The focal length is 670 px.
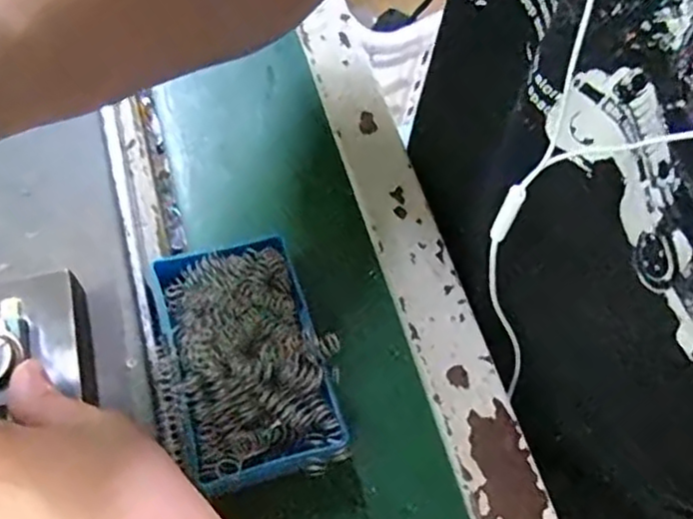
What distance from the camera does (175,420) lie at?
0.967ft

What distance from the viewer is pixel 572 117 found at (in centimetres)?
28.2

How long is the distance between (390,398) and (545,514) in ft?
0.30

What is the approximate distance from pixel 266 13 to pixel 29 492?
0.21 meters

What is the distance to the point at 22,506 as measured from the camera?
184 millimetres

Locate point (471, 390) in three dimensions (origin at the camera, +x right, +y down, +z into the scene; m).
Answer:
(0.065, 0.068, 0.344)

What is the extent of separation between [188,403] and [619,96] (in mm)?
225

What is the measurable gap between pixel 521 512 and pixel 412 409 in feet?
0.23

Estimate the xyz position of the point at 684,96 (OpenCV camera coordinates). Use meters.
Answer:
(0.115, -0.056, 0.227)

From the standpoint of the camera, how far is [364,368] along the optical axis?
348 millimetres

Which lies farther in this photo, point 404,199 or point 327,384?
point 404,199

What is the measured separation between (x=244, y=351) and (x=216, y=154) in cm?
14.6

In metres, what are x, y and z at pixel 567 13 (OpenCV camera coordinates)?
(0.084, -0.094, 0.254)

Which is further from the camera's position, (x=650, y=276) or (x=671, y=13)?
(x=650, y=276)

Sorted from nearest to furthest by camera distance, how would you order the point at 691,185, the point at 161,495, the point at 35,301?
1. the point at 161,495
2. the point at 691,185
3. the point at 35,301

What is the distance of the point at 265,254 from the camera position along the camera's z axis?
0.34m

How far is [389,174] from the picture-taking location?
0.40 meters

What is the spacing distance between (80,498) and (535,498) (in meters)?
0.22

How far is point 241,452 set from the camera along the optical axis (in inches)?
11.58

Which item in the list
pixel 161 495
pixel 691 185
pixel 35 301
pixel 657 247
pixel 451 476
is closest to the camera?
pixel 161 495

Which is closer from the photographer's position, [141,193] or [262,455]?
[262,455]

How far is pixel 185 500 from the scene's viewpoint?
0.20 metres

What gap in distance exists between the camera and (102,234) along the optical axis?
0.34 meters
